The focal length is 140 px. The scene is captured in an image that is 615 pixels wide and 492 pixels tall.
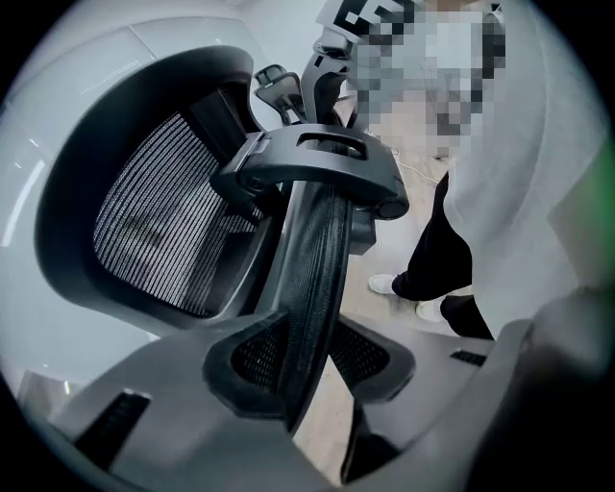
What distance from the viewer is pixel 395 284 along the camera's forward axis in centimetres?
66.5

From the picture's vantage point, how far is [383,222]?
2.954 ft

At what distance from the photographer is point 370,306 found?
2.370 feet

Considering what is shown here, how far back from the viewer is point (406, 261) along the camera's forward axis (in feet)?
2.44

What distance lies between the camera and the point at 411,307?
0.64m

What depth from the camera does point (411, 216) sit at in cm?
84.3

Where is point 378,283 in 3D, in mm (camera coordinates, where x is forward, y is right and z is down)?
(754, 391, 224)

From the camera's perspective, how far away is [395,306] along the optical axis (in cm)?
67.4

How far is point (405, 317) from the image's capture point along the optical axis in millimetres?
628

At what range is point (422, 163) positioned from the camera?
3.186ft

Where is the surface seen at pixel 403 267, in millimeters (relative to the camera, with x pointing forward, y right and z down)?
(743, 543, 136)
